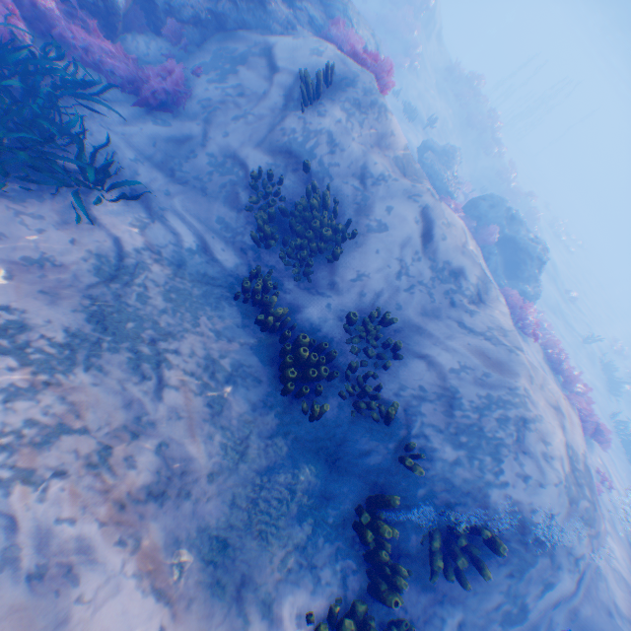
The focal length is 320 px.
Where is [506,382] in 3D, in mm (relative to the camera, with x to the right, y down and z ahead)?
(3602, 1257, 5957)

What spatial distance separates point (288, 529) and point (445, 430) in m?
3.05

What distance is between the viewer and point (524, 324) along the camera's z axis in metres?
11.1

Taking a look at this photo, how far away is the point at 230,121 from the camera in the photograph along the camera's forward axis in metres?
7.65

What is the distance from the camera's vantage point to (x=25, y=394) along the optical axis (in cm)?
370

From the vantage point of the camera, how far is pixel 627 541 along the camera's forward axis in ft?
31.0

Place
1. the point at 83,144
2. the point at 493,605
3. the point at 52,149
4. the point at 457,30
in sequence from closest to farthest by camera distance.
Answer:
the point at 493,605, the point at 83,144, the point at 52,149, the point at 457,30

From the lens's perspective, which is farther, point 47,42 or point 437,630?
point 47,42

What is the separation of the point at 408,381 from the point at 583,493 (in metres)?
3.48

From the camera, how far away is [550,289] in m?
24.3

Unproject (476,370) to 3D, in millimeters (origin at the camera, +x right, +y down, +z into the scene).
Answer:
(3135, 1064, 6137)

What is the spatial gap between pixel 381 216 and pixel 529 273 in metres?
11.6

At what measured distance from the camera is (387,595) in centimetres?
423

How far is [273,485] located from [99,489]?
2.21m

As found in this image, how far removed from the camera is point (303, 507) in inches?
186

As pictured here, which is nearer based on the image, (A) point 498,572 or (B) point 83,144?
(A) point 498,572

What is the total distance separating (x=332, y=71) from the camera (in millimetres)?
7203

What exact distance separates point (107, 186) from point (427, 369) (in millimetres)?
7313

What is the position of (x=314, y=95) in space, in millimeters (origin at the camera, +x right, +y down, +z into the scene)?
(-34, -5080, 7273)

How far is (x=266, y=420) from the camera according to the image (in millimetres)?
5262

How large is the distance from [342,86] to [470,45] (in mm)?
100032

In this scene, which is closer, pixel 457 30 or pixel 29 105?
pixel 29 105

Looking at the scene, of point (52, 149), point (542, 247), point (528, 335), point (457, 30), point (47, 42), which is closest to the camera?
point (52, 149)
